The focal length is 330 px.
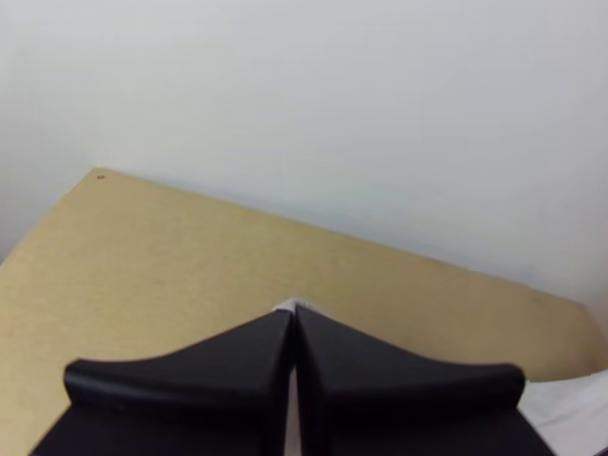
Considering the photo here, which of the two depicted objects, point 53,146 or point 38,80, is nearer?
point 38,80

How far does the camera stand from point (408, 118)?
442mm

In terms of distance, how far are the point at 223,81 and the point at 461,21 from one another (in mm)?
343

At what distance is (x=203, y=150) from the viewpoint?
454mm

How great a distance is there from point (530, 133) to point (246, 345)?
0.591 m

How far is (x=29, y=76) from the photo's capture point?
350 mm

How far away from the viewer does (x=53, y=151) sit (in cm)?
42.5

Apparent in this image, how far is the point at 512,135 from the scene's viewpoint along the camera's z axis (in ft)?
1.503

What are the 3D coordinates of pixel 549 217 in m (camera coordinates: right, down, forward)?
(0.518, -0.021, 0.559)

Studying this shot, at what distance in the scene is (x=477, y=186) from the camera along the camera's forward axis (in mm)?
511

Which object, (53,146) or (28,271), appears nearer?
(28,271)

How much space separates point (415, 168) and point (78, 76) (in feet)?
1.758

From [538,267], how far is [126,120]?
2.889ft

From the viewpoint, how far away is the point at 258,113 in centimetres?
42.9

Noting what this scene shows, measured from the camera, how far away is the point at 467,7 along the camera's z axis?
13.58 inches

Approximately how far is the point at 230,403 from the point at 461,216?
1.921 feet

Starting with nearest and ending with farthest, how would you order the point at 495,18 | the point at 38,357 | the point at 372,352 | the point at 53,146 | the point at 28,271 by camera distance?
the point at 372,352
the point at 38,357
the point at 28,271
the point at 495,18
the point at 53,146

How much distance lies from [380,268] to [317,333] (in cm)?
42.7

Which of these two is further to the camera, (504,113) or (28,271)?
(504,113)

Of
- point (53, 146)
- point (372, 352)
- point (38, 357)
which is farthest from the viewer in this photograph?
point (53, 146)

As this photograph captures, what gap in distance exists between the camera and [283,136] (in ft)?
1.477

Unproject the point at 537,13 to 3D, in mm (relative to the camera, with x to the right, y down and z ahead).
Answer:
(370, -334, 336)

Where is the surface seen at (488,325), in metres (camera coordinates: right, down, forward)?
(0.298, 0.156, 0.457)
